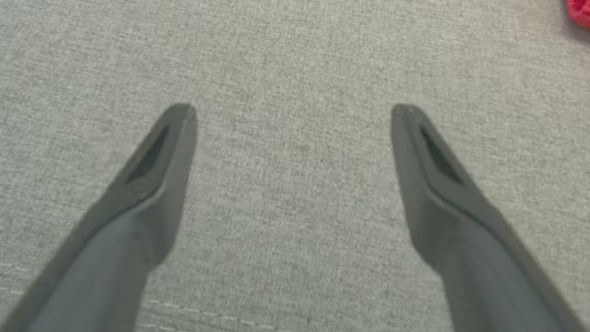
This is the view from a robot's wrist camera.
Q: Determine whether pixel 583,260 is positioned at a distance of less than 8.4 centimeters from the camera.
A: No.
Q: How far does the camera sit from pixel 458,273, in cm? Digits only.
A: 7.7
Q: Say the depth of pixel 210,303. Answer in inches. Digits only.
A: 6.9
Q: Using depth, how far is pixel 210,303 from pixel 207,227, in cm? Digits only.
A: 2.6
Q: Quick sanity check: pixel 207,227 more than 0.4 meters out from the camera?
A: No.
